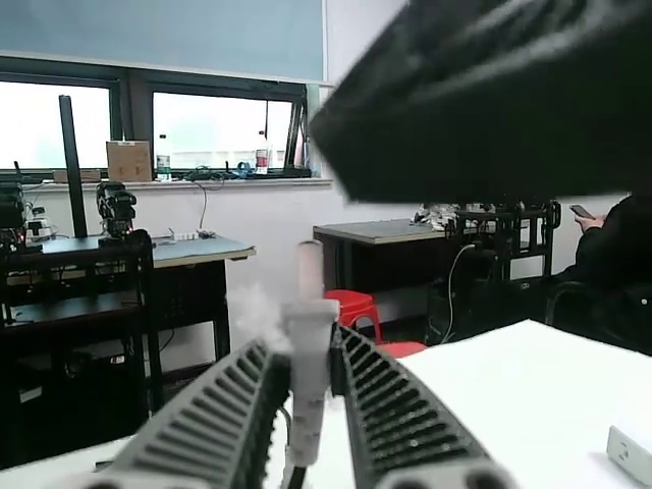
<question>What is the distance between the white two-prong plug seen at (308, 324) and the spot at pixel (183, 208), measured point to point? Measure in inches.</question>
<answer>64.9 in</answer>
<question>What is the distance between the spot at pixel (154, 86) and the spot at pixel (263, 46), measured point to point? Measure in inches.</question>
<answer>16.9 in</answer>
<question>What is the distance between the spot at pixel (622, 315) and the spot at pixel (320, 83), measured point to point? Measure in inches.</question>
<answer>53.0 in</answer>
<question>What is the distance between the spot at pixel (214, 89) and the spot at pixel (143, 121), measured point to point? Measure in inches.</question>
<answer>11.6 in</answer>
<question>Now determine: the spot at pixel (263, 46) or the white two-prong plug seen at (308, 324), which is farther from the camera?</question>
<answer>The spot at pixel (263, 46)</answer>
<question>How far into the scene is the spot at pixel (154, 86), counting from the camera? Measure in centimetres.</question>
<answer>167.4 cm</answer>
